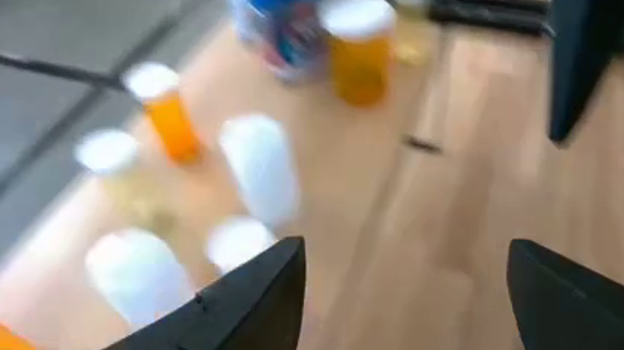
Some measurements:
If the small orange bottle located at (152, 82) is pushed straight away from the white bottle located at (255, 142), which way does the small orange bottle located at (152, 82) slide in the image, left or right?
left
If a marble started at the small orange bottle located at (152, 82) and rolled straight toward the right edge of the photo, would it cross the photo's centre line?
yes
If rows were numbered upward starting from the bottom edge, which of the white bottle located at (255, 142) or the small orange bottle located at (152, 82) would be in a higher-numbered row?
the small orange bottle
